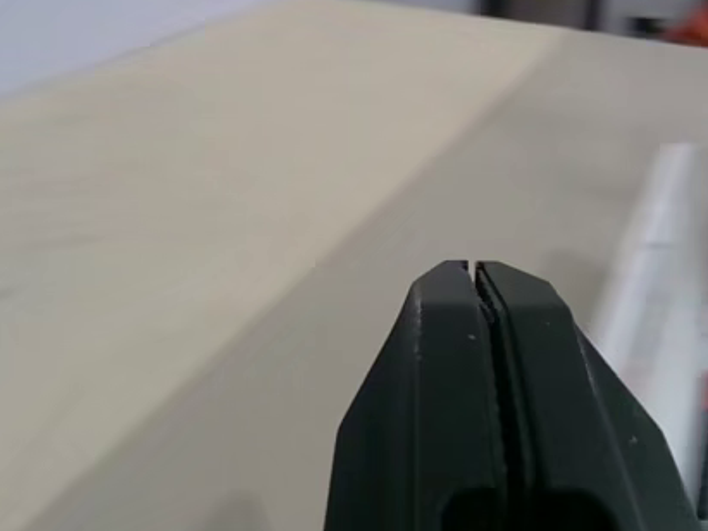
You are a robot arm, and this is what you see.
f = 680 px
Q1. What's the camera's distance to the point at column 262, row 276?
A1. approximately 0.391m

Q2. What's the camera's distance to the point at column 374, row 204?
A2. approximately 0.452m

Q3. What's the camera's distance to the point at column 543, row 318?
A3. approximately 0.073m

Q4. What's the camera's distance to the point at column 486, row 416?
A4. approximately 0.063m

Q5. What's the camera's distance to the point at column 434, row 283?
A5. approximately 0.082m

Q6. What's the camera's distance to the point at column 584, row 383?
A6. approximately 0.065m

